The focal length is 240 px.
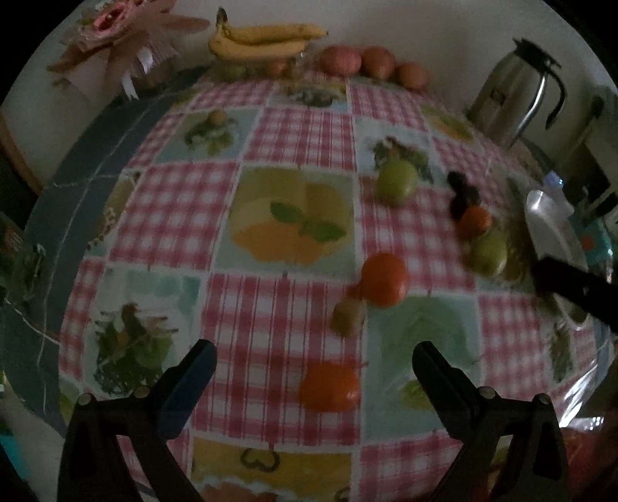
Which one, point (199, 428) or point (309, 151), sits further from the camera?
point (309, 151)

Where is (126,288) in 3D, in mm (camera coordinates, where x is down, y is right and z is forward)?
(15, -168, 164)

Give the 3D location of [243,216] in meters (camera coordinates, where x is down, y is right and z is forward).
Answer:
(-0.049, -0.062, 0.201)

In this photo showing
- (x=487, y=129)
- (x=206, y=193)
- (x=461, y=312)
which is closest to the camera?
(x=461, y=312)

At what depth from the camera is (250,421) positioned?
13.8 cm

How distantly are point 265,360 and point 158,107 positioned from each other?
1.436 feet

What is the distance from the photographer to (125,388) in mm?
131

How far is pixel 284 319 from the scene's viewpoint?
0.17 metres

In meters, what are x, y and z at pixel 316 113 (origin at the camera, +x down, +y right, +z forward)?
(-0.215, 0.004, 0.272)

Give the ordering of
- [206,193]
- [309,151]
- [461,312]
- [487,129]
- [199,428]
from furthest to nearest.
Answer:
[487,129], [309,151], [206,193], [461,312], [199,428]

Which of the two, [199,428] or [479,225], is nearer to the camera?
[199,428]

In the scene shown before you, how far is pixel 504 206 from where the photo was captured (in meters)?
0.25

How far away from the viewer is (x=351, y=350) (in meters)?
0.17

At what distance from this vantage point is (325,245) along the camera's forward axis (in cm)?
19.8

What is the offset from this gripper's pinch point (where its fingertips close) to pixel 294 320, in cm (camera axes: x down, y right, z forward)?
(0.1, -1.3, 4.2)

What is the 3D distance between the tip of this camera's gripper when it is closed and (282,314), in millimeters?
48

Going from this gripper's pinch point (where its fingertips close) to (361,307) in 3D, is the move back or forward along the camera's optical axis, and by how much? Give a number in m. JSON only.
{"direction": "forward", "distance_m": 0.030}

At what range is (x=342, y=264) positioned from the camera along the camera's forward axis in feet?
0.63

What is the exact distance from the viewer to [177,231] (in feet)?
0.62

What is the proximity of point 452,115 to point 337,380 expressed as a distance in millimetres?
503

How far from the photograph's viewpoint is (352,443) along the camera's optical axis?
136 mm

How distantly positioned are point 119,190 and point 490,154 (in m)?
0.57

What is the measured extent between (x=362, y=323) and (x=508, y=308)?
18.4 centimetres

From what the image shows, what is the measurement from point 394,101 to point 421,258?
0.30 meters

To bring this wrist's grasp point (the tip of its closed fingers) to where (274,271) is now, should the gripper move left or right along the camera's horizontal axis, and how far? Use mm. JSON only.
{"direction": "left", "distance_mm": 30}

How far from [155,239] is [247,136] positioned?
0.526 ft

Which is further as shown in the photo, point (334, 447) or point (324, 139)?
point (324, 139)
